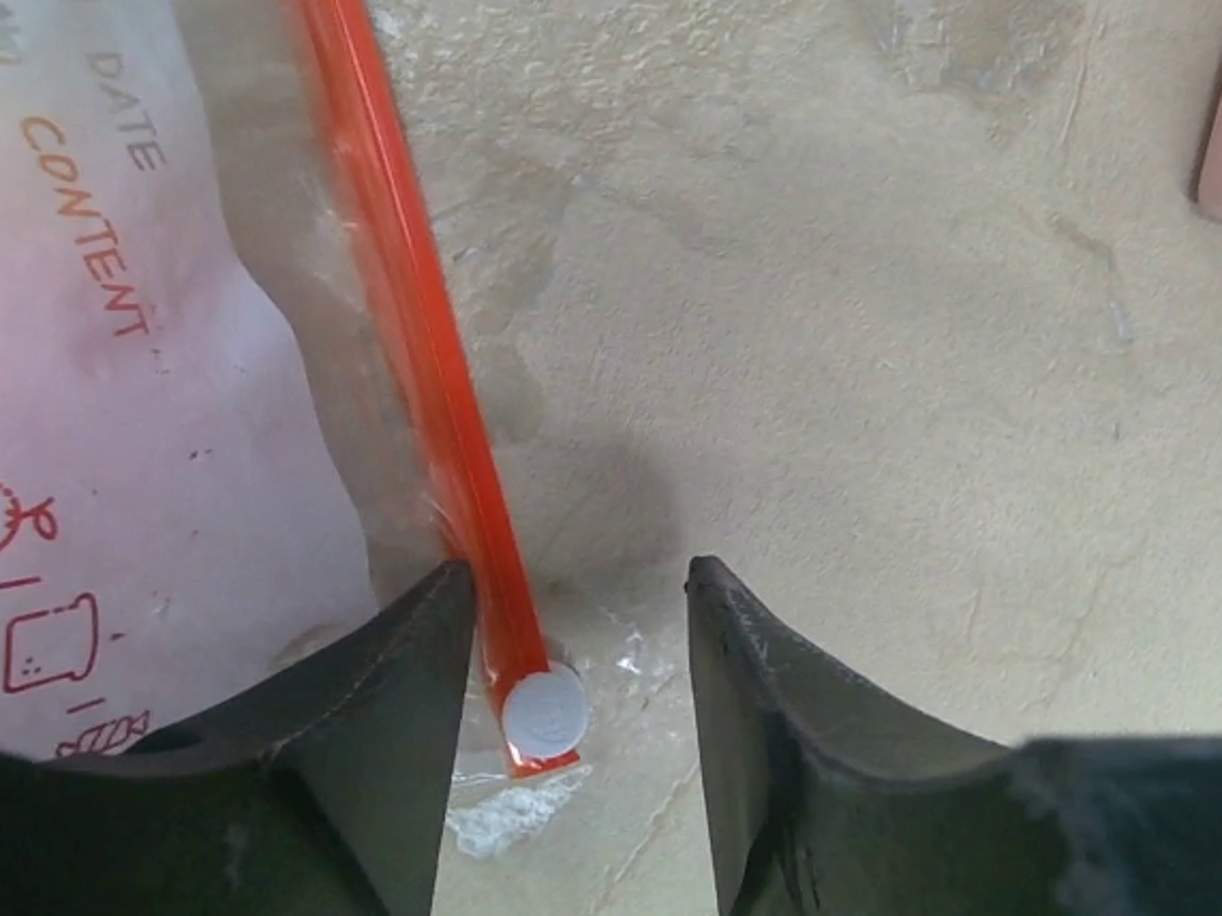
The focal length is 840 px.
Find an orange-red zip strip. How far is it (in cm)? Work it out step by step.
Location: (390, 300)
Opposite edges: (387, 348), (456, 326)
Size in pixels = √((456 − 387)² + (348 − 326)²) = 72 px
True size ≈ 1.3 cm
Distance = focal length × true size / size in pixels = 840 × 1.3 / 72 = 15.2 cm
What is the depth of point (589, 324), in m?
0.148
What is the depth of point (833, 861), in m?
0.053
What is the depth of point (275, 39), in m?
0.129
